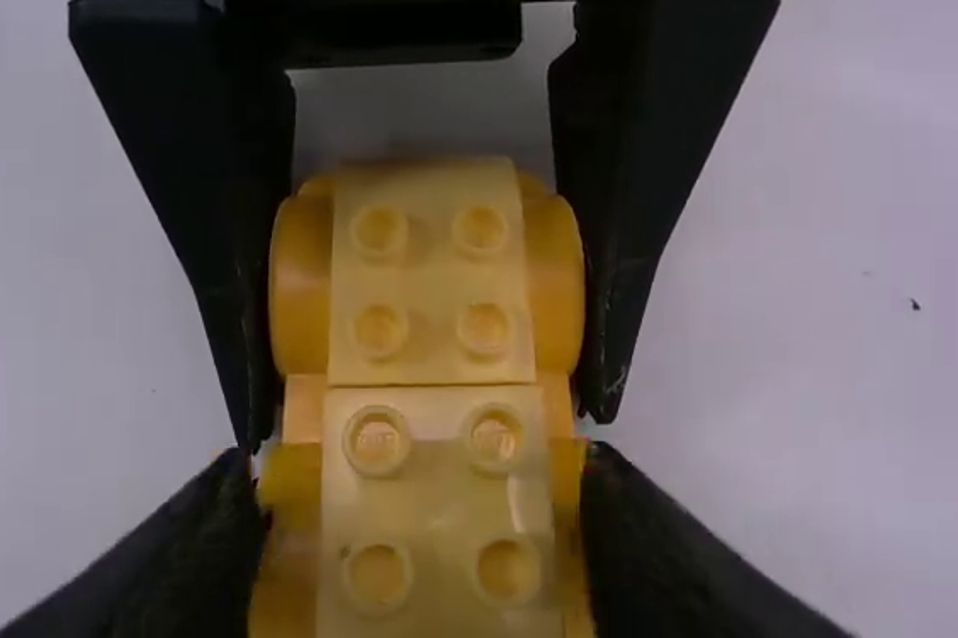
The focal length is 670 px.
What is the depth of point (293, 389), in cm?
10.7
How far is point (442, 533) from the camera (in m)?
0.088
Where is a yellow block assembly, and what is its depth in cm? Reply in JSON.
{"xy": [427, 280], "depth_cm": 10.2}
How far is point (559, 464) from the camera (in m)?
0.095
